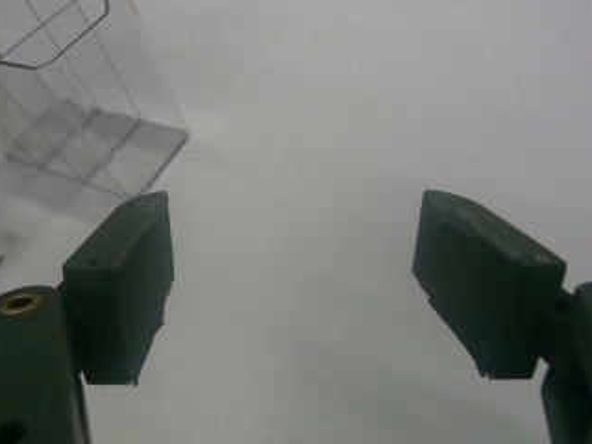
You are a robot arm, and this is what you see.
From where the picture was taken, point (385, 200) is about 20cm away.
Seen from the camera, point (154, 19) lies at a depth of 35cm.
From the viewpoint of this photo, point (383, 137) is 22cm away.
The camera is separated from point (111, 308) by 7cm.
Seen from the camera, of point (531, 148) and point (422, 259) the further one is point (531, 148).
